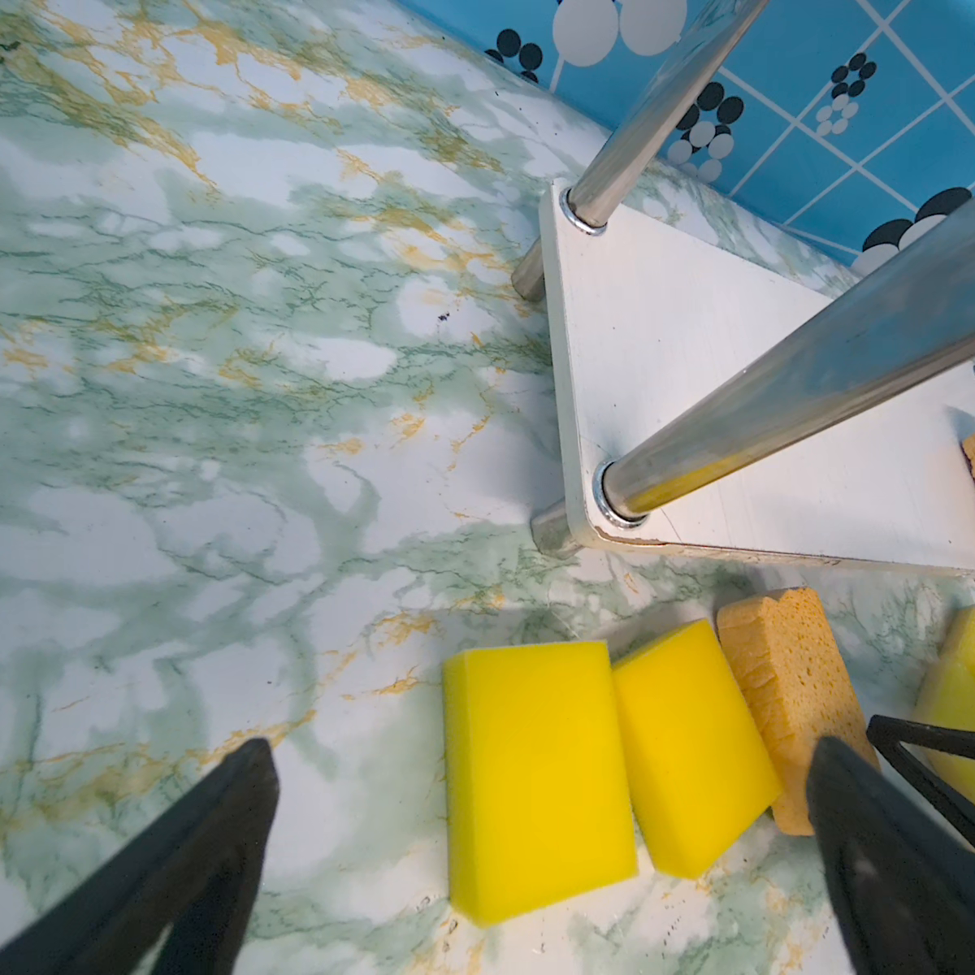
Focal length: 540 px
Distance, please: fingertips to the small yellow sponge @ <697, 763>.
7.9 inches
